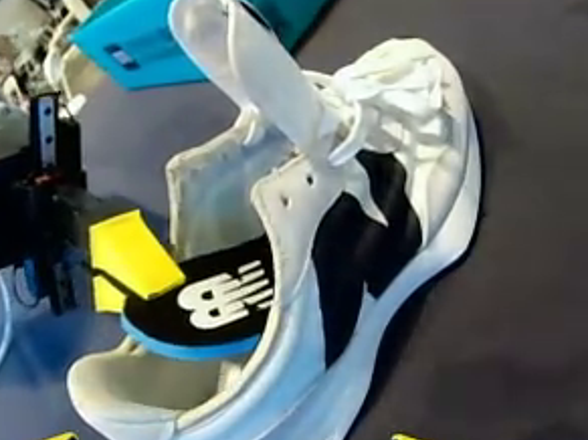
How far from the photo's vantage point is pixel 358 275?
178 mm

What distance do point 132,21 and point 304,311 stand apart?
43.8 centimetres

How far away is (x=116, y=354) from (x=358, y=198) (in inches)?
4.91

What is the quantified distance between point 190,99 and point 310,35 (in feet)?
0.54

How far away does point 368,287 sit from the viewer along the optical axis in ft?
0.61

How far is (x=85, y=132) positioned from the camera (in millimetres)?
680

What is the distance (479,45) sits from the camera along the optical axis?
29.9 centimetres

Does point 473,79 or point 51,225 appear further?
point 473,79

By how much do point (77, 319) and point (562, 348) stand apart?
1.339ft

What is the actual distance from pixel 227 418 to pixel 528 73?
11.41 inches

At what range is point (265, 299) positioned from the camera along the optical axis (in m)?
0.16

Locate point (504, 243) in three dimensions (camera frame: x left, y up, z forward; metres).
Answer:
(-0.114, -0.009, 0.210)

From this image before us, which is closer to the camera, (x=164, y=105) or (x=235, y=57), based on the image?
(x=235, y=57)

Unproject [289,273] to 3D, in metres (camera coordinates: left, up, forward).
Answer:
(0.001, -0.019, 0.152)

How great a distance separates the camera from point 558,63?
25.0cm

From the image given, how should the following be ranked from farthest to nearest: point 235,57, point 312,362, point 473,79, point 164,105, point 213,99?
1. point 164,105
2. point 213,99
3. point 473,79
4. point 312,362
5. point 235,57

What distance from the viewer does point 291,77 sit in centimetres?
15.6

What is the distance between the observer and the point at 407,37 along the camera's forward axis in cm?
34.8

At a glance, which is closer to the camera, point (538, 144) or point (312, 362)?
point (312, 362)

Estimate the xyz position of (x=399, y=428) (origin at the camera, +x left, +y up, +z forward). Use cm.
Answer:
(-5.4, -9.9, 18.4)

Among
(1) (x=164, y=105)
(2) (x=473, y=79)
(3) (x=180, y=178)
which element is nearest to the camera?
(3) (x=180, y=178)

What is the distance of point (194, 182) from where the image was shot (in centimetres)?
19.1

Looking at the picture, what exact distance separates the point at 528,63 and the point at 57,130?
1.011ft
